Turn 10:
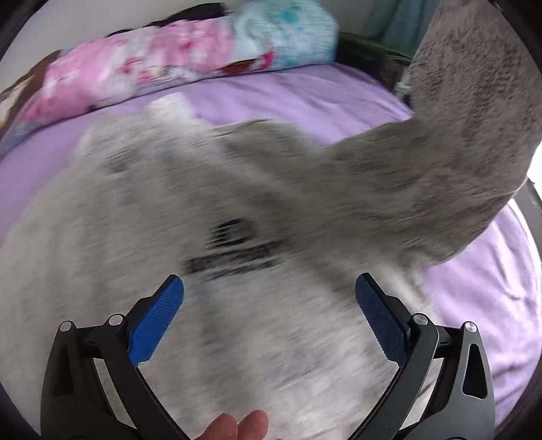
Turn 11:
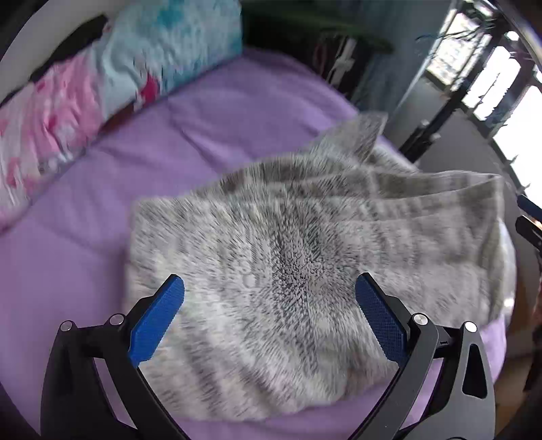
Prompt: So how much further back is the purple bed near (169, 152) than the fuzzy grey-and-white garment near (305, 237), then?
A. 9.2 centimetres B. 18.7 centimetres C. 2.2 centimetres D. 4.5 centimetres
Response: A

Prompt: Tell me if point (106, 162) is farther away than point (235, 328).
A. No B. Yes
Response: B

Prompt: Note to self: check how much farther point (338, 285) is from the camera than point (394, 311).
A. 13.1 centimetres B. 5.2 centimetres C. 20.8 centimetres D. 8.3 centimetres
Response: A

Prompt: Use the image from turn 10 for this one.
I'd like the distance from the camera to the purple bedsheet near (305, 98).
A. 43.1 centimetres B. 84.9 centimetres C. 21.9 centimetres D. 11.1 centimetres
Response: A

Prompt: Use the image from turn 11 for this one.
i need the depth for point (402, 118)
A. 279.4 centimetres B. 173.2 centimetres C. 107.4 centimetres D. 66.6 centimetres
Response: D

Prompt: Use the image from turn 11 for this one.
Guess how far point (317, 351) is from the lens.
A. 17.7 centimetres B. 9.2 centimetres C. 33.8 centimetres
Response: A

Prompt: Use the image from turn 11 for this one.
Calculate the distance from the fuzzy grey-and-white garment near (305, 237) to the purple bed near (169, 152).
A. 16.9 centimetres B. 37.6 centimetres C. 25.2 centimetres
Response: C

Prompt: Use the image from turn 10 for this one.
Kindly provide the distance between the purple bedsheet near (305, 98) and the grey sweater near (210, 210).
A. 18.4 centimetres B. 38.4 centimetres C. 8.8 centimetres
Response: B

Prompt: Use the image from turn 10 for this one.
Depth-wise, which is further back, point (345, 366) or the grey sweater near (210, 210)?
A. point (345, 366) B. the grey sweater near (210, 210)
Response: B

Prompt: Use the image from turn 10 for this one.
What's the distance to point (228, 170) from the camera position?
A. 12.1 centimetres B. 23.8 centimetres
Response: B

